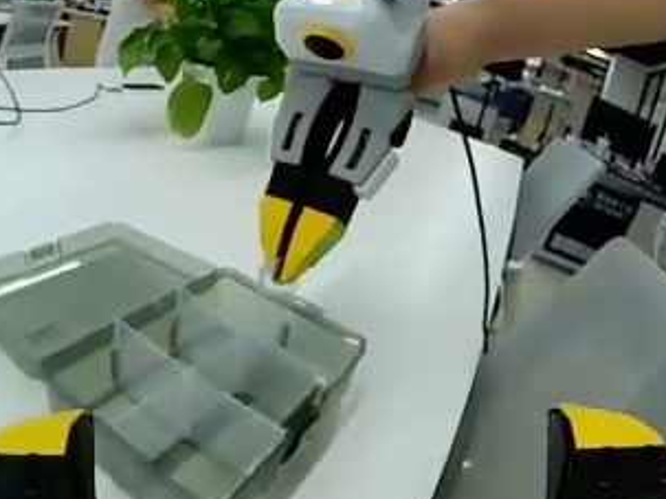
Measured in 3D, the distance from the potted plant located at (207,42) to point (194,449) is 0.60 m.
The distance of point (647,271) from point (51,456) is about 0.35 m.
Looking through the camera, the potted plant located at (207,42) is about 0.64 m away.
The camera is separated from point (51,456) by 0.08 m.
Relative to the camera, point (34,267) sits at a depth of 0.29 m.
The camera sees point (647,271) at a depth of 0.28 m.
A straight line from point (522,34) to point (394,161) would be 0.13 m long.
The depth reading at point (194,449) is 0.23 m.
